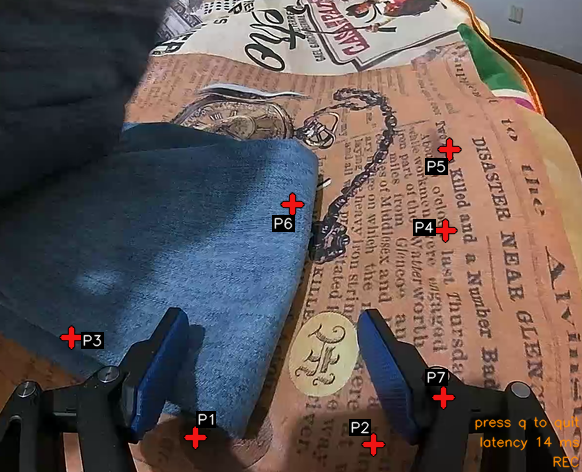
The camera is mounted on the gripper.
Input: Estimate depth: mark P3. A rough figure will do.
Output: 11 centimeters
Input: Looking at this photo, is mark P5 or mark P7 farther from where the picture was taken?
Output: mark P5
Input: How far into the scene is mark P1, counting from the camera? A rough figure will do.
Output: 10 centimeters
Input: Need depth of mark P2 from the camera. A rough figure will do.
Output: 9 centimeters
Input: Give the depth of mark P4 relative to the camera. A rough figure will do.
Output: 15 centimeters
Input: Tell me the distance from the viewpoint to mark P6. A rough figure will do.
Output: 17 centimeters
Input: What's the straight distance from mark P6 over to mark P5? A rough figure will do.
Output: 11 centimeters
